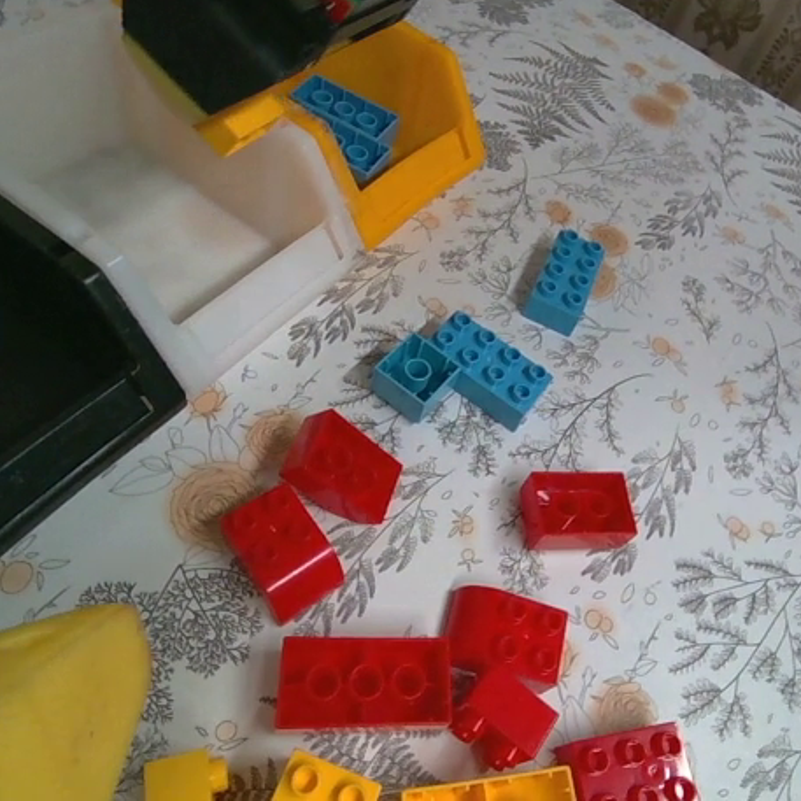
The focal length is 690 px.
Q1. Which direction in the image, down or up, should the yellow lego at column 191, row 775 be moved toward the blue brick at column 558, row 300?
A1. Up.

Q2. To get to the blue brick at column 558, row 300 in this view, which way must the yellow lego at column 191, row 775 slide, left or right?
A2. Right.

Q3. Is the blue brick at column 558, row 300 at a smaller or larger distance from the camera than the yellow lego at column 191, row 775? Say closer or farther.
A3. Farther.

